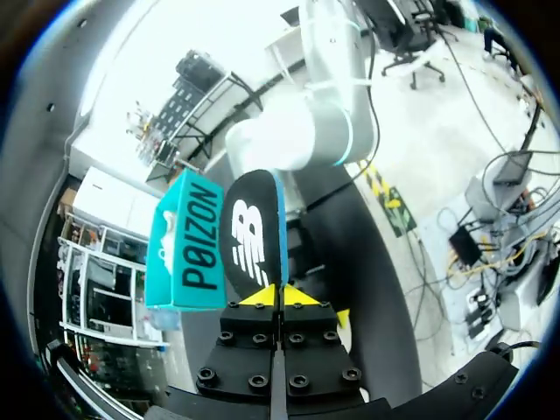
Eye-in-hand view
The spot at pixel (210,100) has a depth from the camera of 233.0 cm.
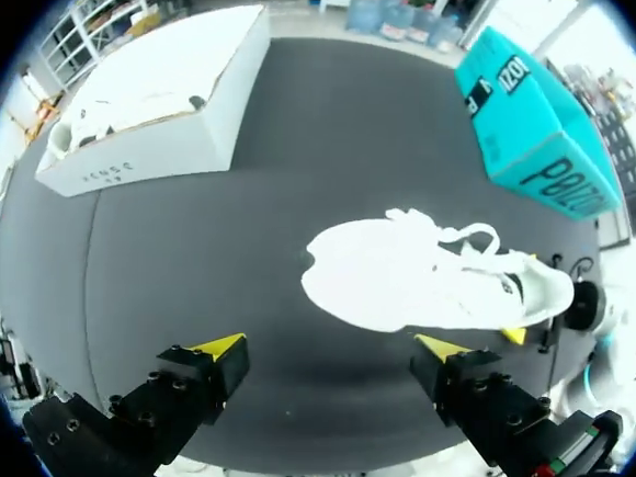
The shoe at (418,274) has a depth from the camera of 16.3 cm.
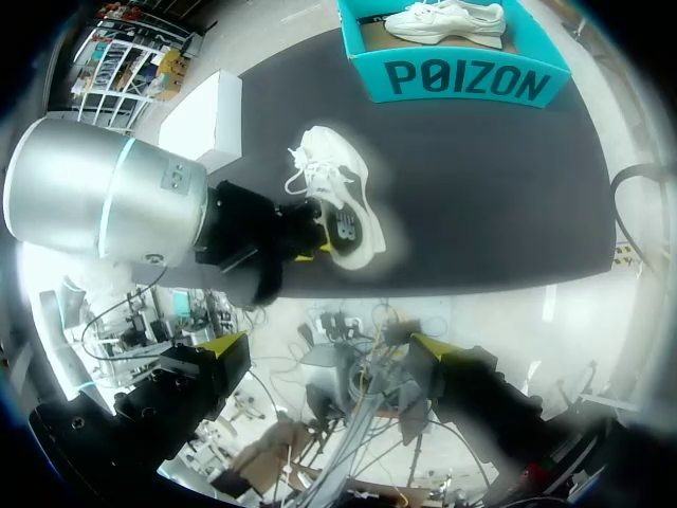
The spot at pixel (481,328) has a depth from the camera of 100.0 cm.
